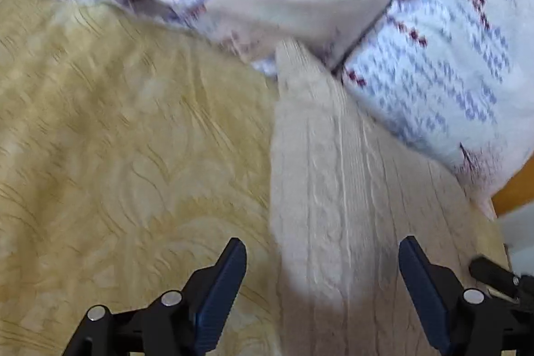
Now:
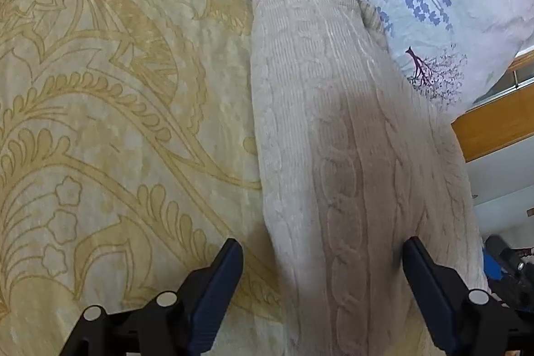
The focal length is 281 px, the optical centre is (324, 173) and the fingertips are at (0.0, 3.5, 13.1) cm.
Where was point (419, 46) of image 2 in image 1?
[468, 141]
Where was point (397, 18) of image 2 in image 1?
[452, 120]
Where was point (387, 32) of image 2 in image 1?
[441, 134]
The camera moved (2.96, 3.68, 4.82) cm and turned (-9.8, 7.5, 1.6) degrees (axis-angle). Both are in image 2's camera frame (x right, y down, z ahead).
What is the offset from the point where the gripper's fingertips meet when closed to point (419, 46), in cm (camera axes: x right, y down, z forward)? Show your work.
Same point in image 1: (468, 141)
Lens distortion: too large to triangulate
Estimated depth: about 25.3 cm
Right of the camera: about 9.7 cm
Down from the camera: about -12.9 cm
Offset = (right, down, depth) - fingertips = (9.7, -12.9, 25.3) - (0.0, 3.5, 13.1) = (9.7, -16.4, 12.2) cm
Between the fingers? no
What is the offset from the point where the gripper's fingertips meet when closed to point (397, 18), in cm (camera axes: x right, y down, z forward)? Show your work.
Same point in image 1: (452, 120)
Lens distortion: too large to triangulate
Estimated depth: about 22.2 cm
Right of the camera: about 6.7 cm
Down from the camera: about -14.2 cm
Offset = (right, down, depth) - fingertips = (6.7, -14.2, 22.2) - (0.0, 3.5, 13.1) = (6.7, -17.7, 9.1) cm
Between the fingers? no
